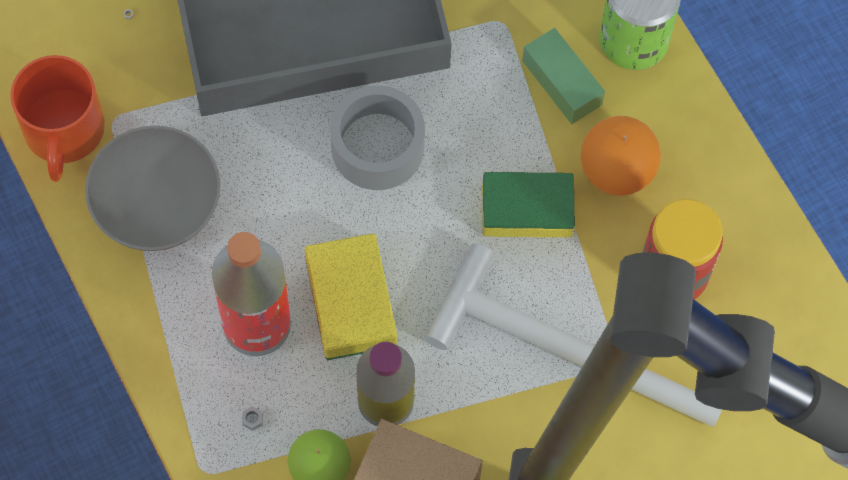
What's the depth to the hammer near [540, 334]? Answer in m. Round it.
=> 2.2 m.
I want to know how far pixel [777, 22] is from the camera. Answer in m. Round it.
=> Roughly 3.2 m.
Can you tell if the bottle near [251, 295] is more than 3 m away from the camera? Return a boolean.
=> False
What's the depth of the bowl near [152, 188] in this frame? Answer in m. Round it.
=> Approximately 2.3 m.
